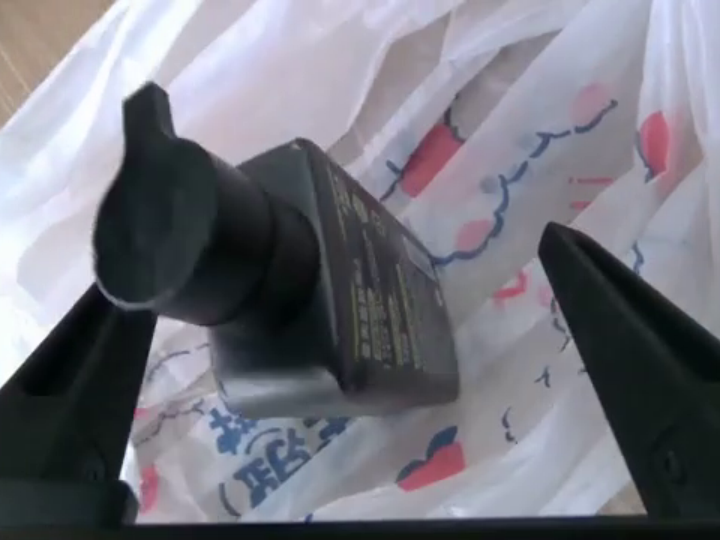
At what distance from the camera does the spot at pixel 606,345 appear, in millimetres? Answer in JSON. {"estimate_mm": 102}
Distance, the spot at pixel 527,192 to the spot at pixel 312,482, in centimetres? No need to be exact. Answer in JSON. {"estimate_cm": 14}
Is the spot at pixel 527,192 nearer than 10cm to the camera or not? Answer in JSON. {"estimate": false}
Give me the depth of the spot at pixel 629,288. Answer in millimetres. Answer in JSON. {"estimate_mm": 99}
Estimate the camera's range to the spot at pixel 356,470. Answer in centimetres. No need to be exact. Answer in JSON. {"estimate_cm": 19}
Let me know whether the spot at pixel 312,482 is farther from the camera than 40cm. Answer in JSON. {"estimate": false}
